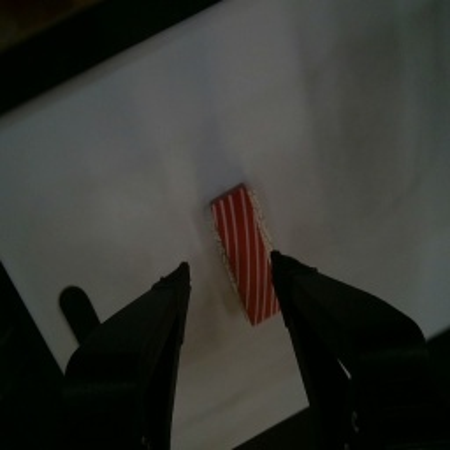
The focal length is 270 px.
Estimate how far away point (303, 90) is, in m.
0.20
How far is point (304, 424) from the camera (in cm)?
31.0
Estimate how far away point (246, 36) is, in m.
0.18
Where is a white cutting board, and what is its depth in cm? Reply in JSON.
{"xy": [106, 159], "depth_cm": 19.8}
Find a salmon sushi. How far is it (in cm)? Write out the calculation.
Position in the image: (245, 252)
Edges: (227, 261), (269, 247)
Span in pixels = sqrt((269 - 227)^2 + (261 - 247)^2) = 44 px
Physical span ≈ 3.2 cm
Distance from the camera = focal length * physical span / span in pixels = 270 * 3.2 / 44 = 19.6 cm
